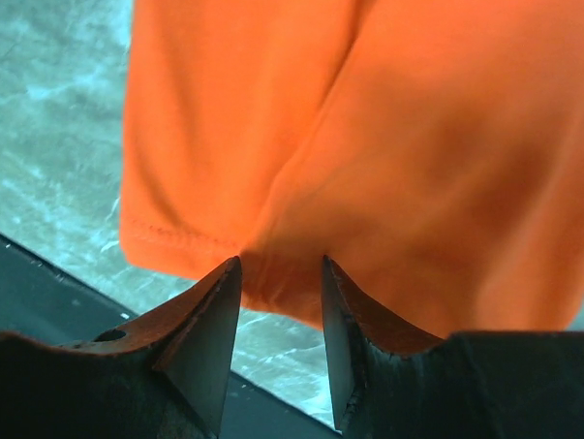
### Camera-to-spot at column 335, row 65 range?
12.0 centimeters

### Could you check if the spot at column 257, row 166 is closer to the camera than 8 centimeters? Answer yes or no.
no

### So how far away from us is the spot at column 134, row 46 in this picture?
13.2 centimeters

### Measure the spot at column 494, row 260 to the spot at column 250, row 42, straight line.
11.1 centimeters

### Of the spot at column 494, row 260 and the spot at column 265, row 268, which is a longer way from the camera?
the spot at column 265, row 268

### Checking: how far is the spot at column 250, row 42 from my camera right now?
12.4 centimeters

